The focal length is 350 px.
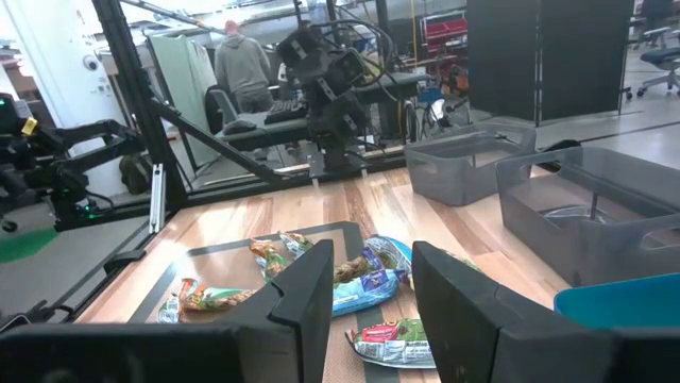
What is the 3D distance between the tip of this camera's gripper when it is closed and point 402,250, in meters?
0.288

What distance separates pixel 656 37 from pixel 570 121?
74.57 inches

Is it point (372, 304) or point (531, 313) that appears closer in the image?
point (531, 313)

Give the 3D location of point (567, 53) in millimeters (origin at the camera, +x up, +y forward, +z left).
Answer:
(1506, 3667, -2431)

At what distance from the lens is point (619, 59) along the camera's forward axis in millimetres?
3657

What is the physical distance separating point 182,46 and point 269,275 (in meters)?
4.673

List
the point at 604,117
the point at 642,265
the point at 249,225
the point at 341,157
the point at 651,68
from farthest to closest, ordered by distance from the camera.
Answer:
the point at 651,68
the point at 604,117
the point at 341,157
the point at 249,225
the point at 642,265

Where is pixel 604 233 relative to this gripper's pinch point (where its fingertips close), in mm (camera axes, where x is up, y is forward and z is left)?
(-13, 171, -204)

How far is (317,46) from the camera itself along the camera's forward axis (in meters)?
0.552

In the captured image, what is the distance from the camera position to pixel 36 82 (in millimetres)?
3438

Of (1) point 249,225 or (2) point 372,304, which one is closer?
(2) point 372,304

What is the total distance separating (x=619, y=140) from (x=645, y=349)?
3.950 m

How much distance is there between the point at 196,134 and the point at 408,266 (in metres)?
0.539

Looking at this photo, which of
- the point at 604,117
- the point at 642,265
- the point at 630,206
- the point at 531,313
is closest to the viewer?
the point at 531,313

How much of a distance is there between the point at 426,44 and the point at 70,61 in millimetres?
4160

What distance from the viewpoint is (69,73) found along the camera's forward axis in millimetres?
3679

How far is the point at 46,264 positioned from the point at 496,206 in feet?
11.305

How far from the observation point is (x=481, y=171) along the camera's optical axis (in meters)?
0.537

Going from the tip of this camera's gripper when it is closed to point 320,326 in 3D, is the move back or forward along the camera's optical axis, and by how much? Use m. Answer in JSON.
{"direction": "back", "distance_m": 0.032}

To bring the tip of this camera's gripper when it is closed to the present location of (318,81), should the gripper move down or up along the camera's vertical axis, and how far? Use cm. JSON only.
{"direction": "up", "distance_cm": 19.9}

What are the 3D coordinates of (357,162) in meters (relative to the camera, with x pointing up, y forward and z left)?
(0.070, 0.757, -0.036)

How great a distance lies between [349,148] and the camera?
76.9 centimetres

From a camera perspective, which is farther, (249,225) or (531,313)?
(249,225)

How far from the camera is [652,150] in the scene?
2.748 meters

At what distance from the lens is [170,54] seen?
4.111 m

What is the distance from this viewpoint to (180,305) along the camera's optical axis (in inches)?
14.94

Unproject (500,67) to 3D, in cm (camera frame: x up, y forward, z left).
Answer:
(154.3, 418.3, -194.6)
